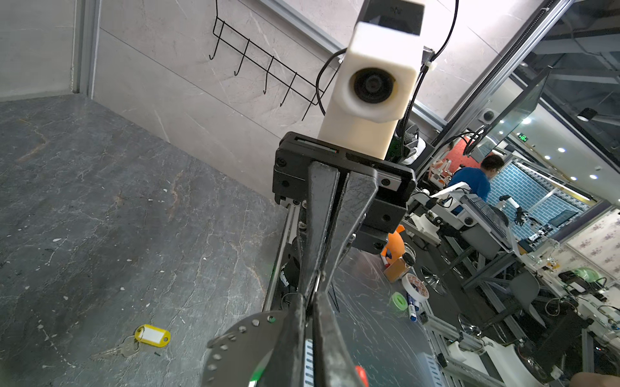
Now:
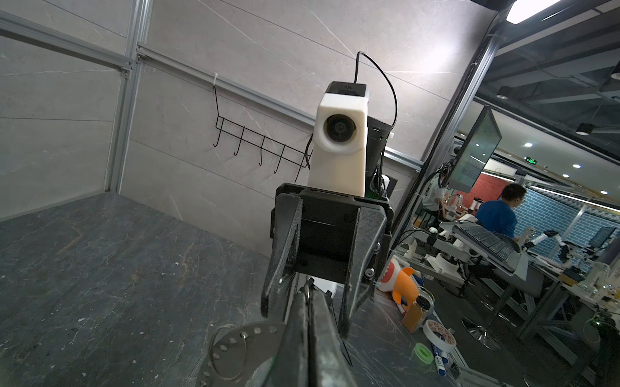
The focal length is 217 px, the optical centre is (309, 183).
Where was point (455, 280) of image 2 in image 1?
[432, 239]
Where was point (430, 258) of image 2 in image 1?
[414, 216]
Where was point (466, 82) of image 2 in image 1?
[527, 32]
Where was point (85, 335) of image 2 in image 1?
[64, 257]
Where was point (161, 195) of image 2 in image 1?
[143, 109]
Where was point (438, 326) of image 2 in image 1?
[415, 279]
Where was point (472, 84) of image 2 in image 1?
[533, 36]
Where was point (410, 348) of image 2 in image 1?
[388, 295]
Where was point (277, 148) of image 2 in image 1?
[286, 75]
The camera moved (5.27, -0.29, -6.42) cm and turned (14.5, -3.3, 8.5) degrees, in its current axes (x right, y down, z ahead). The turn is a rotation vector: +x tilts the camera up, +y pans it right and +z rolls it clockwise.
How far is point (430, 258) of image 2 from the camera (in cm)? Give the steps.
Same point in image 1: (414, 216)
Lens distortion: small
Corrected for the turn = (414, 216) rotated by (-14.5, 3.3, -8.5) degrees = (446, 258)
Parallax in x = 446 - 430 = 16 px
Pixels from centre = 446 - 309 = 137 px
Depth = (focal length * move right - pixels from centre * move ahead) / parallax = (217 * 5.27 - 137 * (-6.42)) / 16 = (1143.59 - (-879.54)) / 16 = 2023.13 / 16 = 126.4 cm
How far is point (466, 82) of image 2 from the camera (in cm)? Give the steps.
Same point in image 1: (527, 32)
Lens distortion: small, but non-square pixels can throw off triangulation
Depth ~ 64.4 cm
